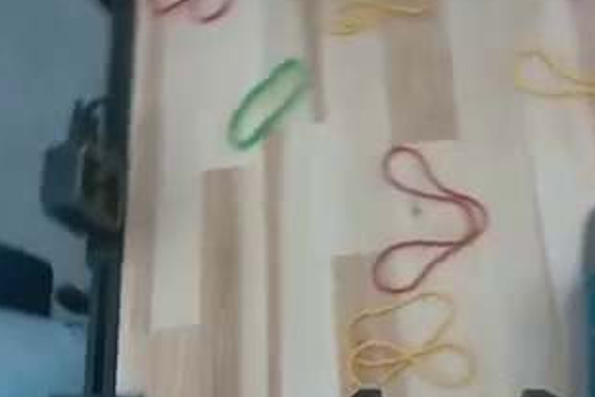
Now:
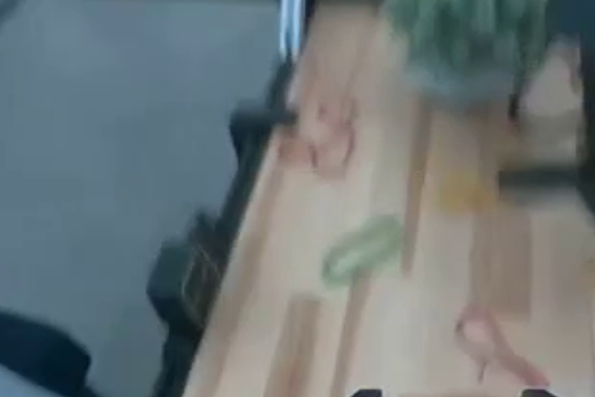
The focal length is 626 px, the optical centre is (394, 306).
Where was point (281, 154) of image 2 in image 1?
[154, 7]
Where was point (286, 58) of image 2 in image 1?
out of view
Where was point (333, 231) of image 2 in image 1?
[230, 86]
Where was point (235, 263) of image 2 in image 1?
[135, 149]
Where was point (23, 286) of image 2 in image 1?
out of view
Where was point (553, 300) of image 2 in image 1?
[481, 111]
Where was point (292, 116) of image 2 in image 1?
out of view
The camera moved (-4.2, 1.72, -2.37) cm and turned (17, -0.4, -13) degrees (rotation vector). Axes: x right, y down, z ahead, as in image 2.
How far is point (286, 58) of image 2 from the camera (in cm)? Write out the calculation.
In image 1: out of view, so can't triangulate
Estimated depth: about 63.4 cm
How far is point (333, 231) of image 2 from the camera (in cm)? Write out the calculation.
In image 1: (230, 86)
Lens distortion: small
Corrected for the turn = (230, 86) rotated by (-17, 0.4, 13) degrees = (275, 251)
Parallax in x = 275 - 333 = -58 px
Pixels from centre = 275 - 394 = -119 px
Depth = (focal length * move right - pixels from centre * move ahead) / parallax = (626 * (-4.2) - (-119) * (-2.37)) / (-58) = (-2629.2 - 282.03) / (-58) = -2911.23 / (-58) = 50.2 cm
